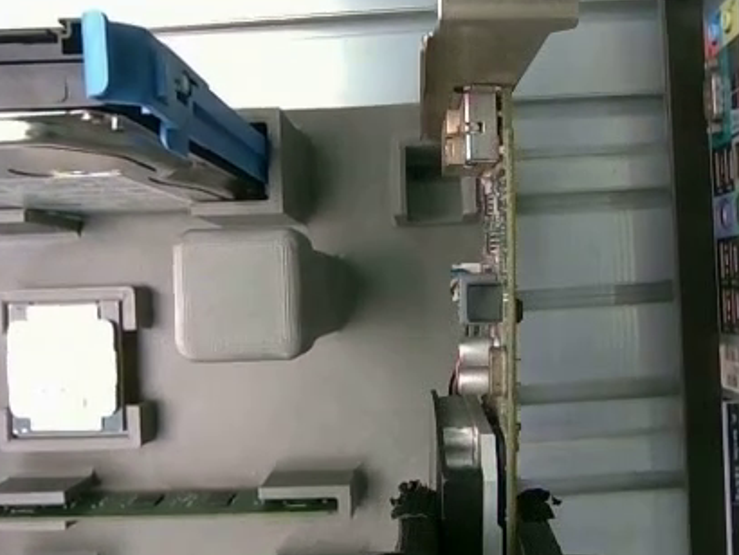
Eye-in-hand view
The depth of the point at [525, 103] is 29.5 cm.
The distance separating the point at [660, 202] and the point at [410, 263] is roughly 10.8 cm.
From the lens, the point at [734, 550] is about 26.9 cm away.
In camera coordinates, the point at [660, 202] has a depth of 28.8 cm.
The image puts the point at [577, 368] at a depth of 29.2 cm.
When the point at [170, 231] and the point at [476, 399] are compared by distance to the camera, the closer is the point at [476, 399].
